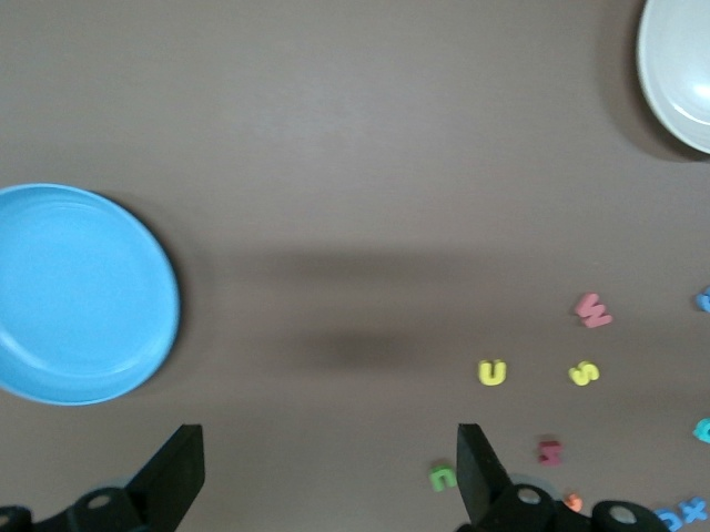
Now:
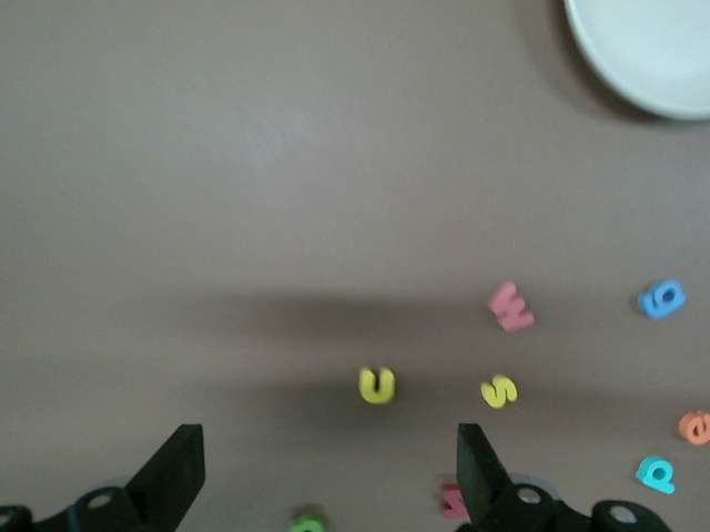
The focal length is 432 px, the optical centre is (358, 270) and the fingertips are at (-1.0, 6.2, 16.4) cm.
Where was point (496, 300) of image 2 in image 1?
[582, 308]
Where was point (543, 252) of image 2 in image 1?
[618, 267]
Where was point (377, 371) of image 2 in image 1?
[493, 362]
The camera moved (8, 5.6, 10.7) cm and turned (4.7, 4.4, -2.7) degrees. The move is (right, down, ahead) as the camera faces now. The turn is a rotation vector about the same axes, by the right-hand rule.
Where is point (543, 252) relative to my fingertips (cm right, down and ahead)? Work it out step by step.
Same point in image 1: (618, 267)
Lens distortion: small
With the camera's turn undone = (618, 267) rotated by (-4.7, -4.4, 2.7) degrees = (575, 313)
Disparity in y = 313 − 252 = 61 px
Pixels from centre = 313 − 270 = 43 px
Depth = (focal length × move down − pixels from centre × move ahead) / disparity = (432 × 5.6 − 43 × 10.7) / 61 = (2419.2 − 460.1) / 61 = 1959.1 / 61 = 32.1 cm
Right of the camera = (x − centre x) × depth / focal length = (543 − 358) × 32.1 / 432 = 13.7 cm
Down from the camera = (y − centre y) × depth / focal length = (252 − 270) × 32.1 / 432 = -1.3 cm
Offset = (right, down, depth) − fingertips = (13.7, -1.3, 32.1) − (-1.0, 6.2, 16.4) = (14.7, -7.5, 15.7) cm
Between the fingers? no
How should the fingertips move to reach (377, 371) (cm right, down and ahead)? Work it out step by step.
Same point in image 1: (493, 362)
Lens distortion: small
With the camera's turn undone = (493, 362) rotated by (-4.7, -4.4, 2.7) degrees = (455, 403)
Disparity in x = 455 − 377 = 78 px
Pixels from centre = 455 − 358 = 97 px
Depth = (focal length × move right − pixels from centre × move ahead) / disparity = (432 × 8 − 97 × 10.7) / 78 = (3456 − 1037.9) / 78 = 2418.1 / 78 = 31.0 cm
Right of the camera = (x − centre x) × depth / focal length = (377 − 358) × 31.0 / 432 = 1.4 cm
Down from the camera = (y − centre y) × depth / focal length = (371 − 270) × 31.0 / 432 = 7.2 cm
Offset = (right, down, depth) − fingertips = (1.4, 7.2, 31.0) − (-1.0, 6.2, 16.4) = (2.4, 1.0, 14.6) cm
Between the fingers? no
